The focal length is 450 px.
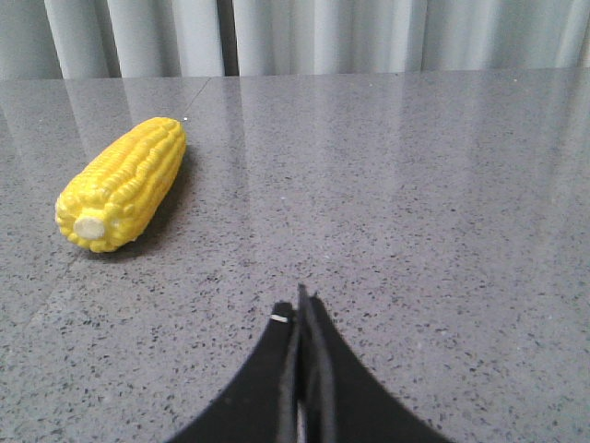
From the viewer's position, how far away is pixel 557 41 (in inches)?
26.10

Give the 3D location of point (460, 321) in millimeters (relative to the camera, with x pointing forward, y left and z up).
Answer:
(218, -80, -53)

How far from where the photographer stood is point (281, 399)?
0.072 meters

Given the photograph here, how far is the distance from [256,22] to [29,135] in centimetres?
34.5

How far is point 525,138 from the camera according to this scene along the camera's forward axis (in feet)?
1.390

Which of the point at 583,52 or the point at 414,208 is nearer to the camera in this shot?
the point at 414,208

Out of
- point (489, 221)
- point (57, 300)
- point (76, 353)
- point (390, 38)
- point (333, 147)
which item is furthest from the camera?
point (390, 38)

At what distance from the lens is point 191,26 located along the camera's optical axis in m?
0.655

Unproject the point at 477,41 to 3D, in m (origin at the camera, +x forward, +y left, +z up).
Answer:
(0.666, -0.270, 0.246)

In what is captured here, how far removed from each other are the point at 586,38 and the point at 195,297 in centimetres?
70.1

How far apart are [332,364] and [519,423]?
12.9 centimetres

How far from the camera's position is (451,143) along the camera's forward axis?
1.376 feet

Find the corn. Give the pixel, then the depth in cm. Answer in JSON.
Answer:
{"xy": [123, 183], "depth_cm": 26.4}

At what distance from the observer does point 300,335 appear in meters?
0.093

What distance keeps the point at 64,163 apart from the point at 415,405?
35.4 cm

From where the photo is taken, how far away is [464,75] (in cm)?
65.0

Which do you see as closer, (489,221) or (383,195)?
(489,221)

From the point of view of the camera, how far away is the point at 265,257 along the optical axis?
268 millimetres
